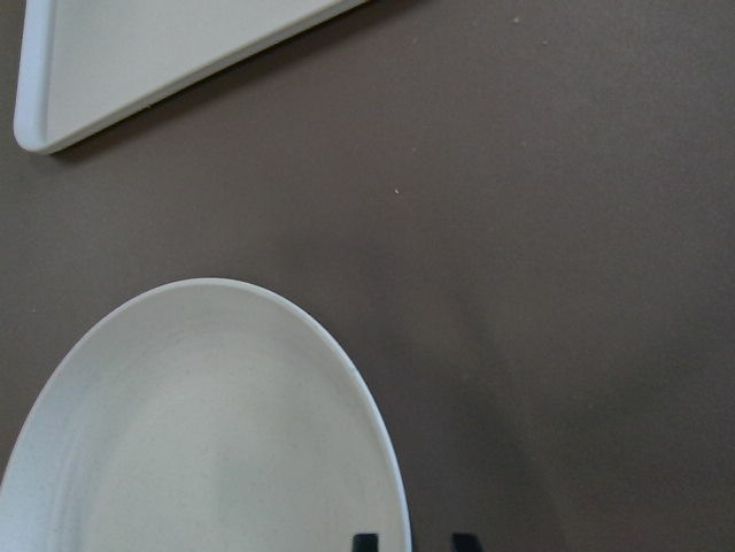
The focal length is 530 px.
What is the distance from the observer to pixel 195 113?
29.3cm

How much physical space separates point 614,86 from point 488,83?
50 millimetres

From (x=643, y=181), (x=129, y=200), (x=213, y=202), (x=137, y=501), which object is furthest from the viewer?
(x=129, y=200)

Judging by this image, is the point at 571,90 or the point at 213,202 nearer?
the point at 571,90

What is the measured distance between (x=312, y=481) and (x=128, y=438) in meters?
0.101

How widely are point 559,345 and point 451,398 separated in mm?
43

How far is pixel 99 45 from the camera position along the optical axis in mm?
347

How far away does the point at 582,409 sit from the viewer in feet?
0.585

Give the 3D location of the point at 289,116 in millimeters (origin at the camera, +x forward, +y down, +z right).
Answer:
(265, -79, -39)

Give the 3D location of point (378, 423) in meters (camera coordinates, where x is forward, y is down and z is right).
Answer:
(0.172, 0.049, 0.003)

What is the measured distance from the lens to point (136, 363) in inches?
9.76

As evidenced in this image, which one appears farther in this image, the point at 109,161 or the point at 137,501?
the point at 109,161

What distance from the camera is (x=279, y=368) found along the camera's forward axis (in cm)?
22.1

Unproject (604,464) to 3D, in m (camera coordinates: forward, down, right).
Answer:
(0.172, 0.061, 0.076)

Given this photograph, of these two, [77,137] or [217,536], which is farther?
[77,137]

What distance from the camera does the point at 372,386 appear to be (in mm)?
210

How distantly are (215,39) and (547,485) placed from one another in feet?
0.918

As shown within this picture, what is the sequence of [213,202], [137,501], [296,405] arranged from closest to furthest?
[296,405], [137,501], [213,202]

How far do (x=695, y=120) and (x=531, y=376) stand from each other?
0.355 ft

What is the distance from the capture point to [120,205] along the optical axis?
298 mm

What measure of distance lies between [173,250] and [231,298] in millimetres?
75

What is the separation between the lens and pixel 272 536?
0.677ft

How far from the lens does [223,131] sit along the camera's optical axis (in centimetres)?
28.1
